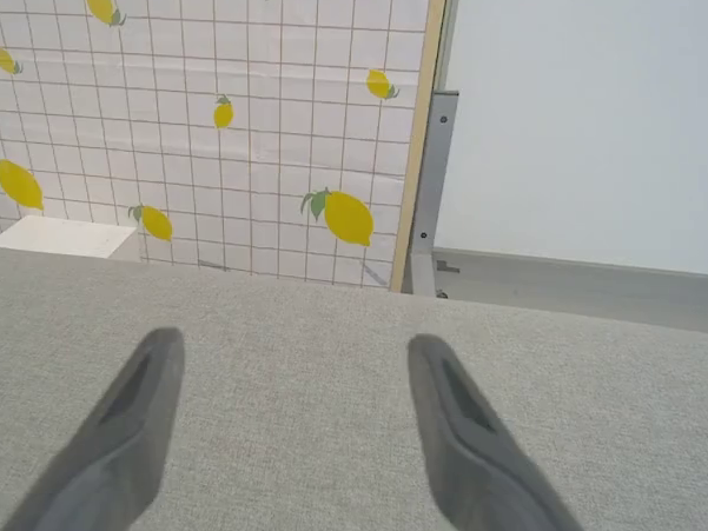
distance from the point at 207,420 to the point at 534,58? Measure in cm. 89.5
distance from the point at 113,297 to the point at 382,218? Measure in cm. 59.0
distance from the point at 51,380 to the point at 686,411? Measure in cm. 38.2
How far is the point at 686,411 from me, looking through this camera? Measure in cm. 37.2
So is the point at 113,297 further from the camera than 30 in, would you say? No
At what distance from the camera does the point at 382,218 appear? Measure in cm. 95.6
